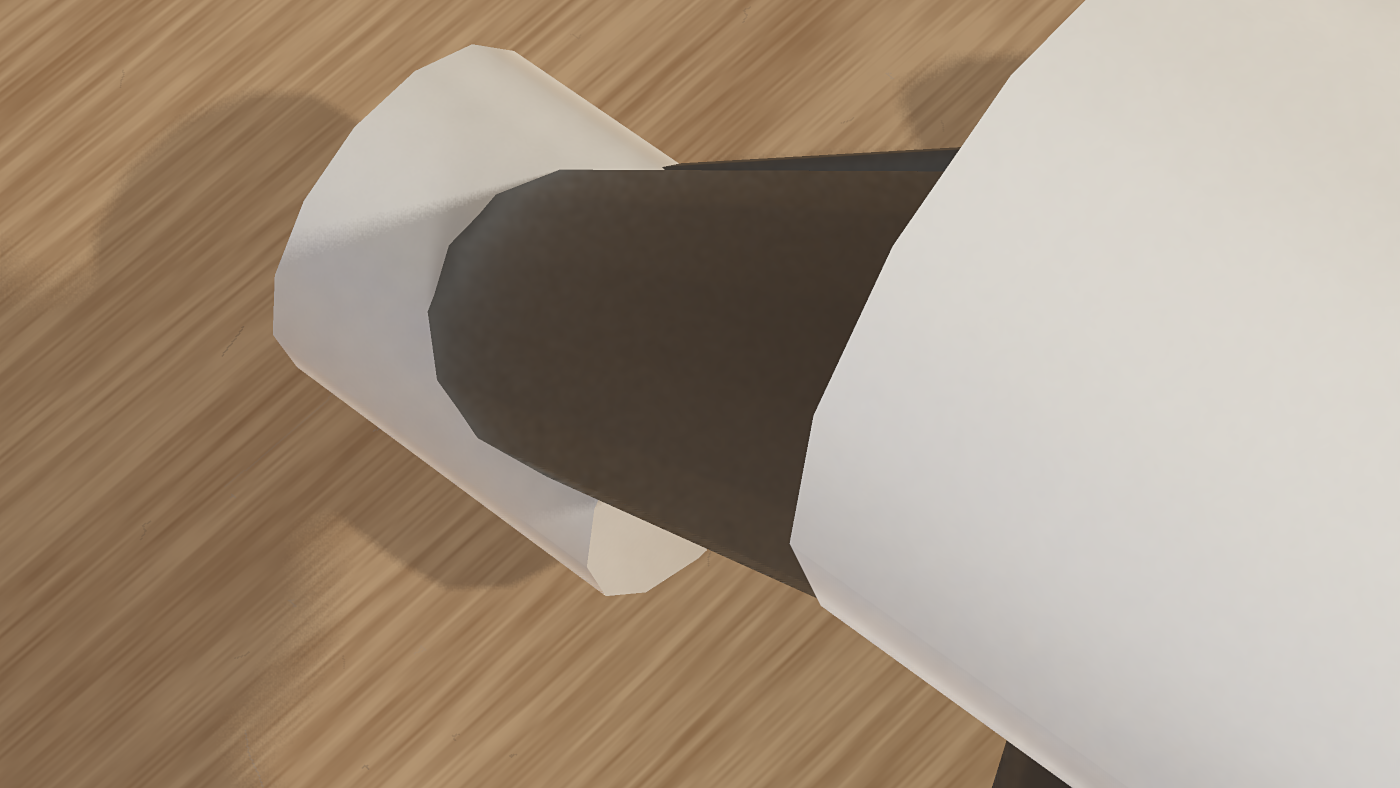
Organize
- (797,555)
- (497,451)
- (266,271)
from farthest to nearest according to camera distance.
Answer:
1. (266,271)
2. (497,451)
3. (797,555)

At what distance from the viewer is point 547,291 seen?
1.701 feet

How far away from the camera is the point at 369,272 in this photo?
0.619m

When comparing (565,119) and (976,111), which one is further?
(976,111)

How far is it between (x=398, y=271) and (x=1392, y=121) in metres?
0.362

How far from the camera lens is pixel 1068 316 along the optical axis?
0.264m

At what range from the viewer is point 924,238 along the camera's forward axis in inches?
10.56

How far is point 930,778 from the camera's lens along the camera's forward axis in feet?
2.238

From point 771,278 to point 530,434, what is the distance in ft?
0.487

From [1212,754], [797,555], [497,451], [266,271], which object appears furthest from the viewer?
[266,271]

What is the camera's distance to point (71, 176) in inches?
29.76

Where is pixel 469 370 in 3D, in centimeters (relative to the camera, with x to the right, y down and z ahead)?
(-3.3, -0.3, 57.9)

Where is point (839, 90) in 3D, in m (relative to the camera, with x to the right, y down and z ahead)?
(0.026, -0.057, 0.760)

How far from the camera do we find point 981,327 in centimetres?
26.6

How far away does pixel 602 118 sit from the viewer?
2.092 feet

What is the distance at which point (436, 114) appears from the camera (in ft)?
2.044

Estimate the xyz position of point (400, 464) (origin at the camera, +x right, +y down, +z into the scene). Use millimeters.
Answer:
(-53, 13, 719)

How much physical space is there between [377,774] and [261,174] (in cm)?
12.9

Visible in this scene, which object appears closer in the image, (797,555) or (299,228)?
(797,555)

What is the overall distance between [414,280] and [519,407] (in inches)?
3.17

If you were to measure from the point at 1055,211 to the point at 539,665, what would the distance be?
1.437 feet

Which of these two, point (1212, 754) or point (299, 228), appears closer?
point (1212, 754)

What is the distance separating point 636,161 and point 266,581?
0.127 meters
